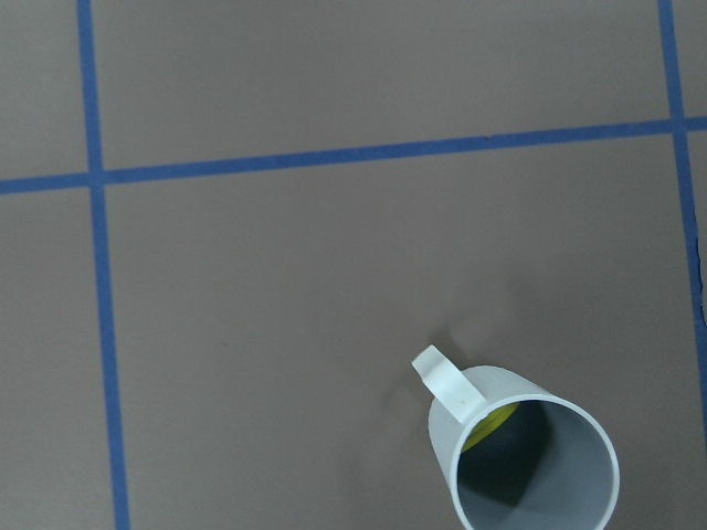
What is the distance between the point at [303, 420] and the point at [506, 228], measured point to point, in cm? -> About 18.9 centimetres.
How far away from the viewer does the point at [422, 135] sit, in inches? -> About 13.8 inches.
